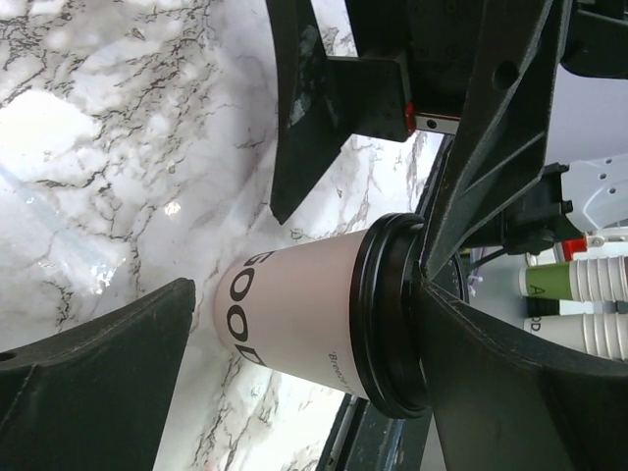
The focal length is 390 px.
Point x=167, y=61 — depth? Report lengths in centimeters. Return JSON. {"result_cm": 20.8}
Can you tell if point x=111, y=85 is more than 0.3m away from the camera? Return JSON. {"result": false}
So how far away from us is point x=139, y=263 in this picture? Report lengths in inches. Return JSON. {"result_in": 7.3}
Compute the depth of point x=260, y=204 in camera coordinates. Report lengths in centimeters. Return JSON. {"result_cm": 25.3}
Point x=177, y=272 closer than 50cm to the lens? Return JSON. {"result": true}
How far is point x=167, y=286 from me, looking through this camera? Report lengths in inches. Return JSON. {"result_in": 5.3}
